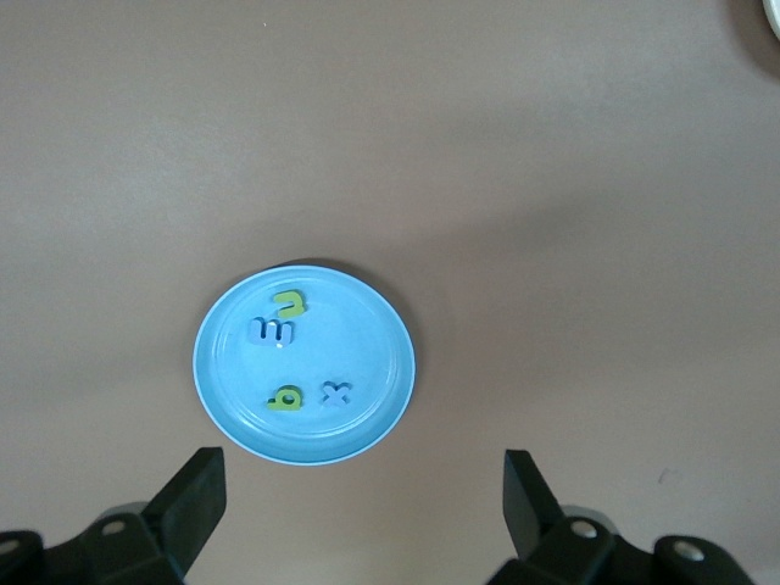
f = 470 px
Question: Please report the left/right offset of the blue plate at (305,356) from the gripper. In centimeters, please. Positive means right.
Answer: -7.4

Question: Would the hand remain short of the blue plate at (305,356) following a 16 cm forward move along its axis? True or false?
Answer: True

